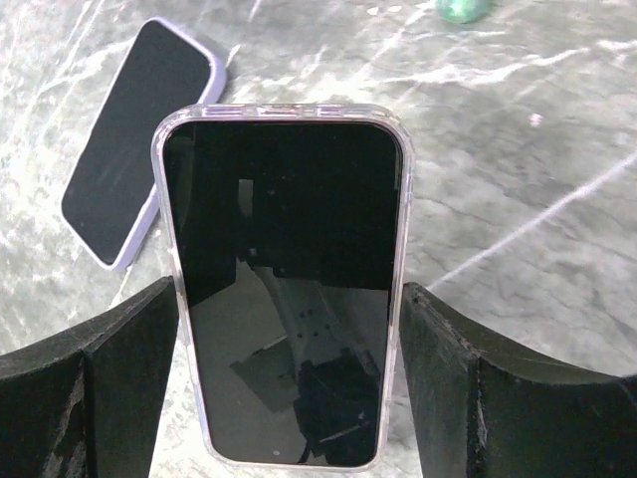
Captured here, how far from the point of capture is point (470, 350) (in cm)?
8.6

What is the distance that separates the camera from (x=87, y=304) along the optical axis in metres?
0.300

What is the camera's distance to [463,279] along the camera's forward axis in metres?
0.189

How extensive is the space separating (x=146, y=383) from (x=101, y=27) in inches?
11.37

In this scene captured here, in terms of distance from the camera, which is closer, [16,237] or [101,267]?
[101,267]

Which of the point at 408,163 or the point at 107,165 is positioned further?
the point at 107,165

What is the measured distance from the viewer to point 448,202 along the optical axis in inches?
7.55

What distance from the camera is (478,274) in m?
0.186

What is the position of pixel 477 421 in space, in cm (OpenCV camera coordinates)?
(2.9, 3.3, 7.9)

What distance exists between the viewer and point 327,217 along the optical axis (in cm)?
12.9

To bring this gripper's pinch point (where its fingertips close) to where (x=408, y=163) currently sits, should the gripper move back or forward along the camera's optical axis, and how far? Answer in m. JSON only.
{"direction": "back", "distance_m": 0.029}

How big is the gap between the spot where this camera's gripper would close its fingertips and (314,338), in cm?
1.8

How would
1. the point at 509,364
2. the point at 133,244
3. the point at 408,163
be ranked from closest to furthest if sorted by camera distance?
1. the point at 509,364
2. the point at 408,163
3. the point at 133,244

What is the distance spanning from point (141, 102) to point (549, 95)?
222 mm

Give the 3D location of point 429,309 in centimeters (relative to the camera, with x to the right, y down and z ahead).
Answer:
(2.9, 1.8, 11.4)

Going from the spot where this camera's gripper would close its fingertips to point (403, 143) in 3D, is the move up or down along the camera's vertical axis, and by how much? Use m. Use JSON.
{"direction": "up", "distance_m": 0.044}

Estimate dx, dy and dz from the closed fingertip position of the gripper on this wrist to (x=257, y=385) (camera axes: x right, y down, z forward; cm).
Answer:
(-1.4, 3.7, 1.2)

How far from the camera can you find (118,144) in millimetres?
271

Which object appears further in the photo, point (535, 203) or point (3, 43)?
point (3, 43)

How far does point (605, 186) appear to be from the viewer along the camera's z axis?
16.6 centimetres

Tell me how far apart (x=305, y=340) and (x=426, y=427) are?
0.052 m

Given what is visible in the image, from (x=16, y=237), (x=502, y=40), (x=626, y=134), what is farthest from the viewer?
(x=16, y=237)

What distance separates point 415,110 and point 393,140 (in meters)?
0.091

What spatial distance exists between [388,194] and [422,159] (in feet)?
0.266

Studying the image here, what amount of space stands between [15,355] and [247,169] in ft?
0.232

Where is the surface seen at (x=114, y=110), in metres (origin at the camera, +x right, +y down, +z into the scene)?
(-0.131, -0.083, 0.273)

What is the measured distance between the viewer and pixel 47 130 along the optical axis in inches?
12.83
